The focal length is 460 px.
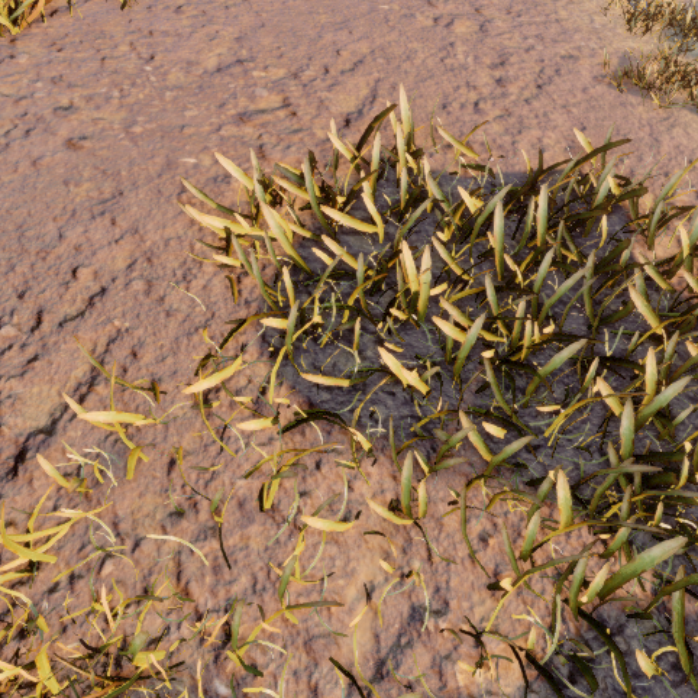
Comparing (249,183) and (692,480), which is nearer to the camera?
(692,480)

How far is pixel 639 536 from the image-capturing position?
3.33m

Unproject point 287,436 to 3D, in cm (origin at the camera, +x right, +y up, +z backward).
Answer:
(-48, -68, -358)

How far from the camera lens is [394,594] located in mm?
3035

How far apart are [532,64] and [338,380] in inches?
248

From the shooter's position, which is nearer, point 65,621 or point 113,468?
point 65,621

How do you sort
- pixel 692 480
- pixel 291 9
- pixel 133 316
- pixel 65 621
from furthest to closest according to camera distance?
1. pixel 291 9
2. pixel 133 316
3. pixel 692 480
4. pixel 65 621

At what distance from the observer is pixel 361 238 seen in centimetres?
479

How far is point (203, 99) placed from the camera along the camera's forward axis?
19.6ft

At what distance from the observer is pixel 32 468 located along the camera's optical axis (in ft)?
11.2

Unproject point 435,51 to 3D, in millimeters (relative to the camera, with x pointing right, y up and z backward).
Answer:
(1308, 4524, -7048)

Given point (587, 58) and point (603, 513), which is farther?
point (587, 58)

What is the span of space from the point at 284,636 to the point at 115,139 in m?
5.44

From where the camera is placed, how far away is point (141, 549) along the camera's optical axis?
10.2ft

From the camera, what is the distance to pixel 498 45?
7.23 m

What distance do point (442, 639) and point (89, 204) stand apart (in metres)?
5.07

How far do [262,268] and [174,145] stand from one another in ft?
7.24

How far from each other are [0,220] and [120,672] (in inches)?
174

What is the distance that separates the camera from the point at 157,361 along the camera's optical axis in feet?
12.7

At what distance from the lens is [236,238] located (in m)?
4.36

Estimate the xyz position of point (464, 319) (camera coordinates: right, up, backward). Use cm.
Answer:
(95, 24, -383)

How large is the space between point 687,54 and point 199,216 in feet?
26.6

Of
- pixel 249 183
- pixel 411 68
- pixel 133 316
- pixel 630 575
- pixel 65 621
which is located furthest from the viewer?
pixel 411 68
